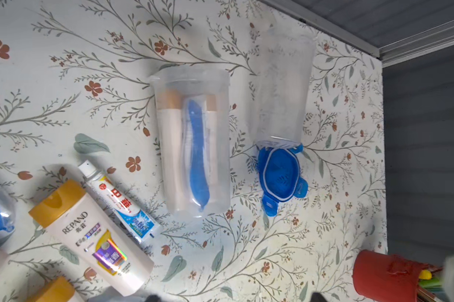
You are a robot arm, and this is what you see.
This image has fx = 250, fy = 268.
Input: how big is the bottle at (69,213) lengthwise
Answer in a sentence.
Output: It comes to about 116 mm.
Input: Give the depth of the blue toothbrush at (197,173) relative to the camera. Tell me briefly.
Output: Looks like 258 mm.
Input: What's the camera depth reading for the bottle at (69,213)? Answer in a sentence.
Output: It's roughly 215 mm from the lens.
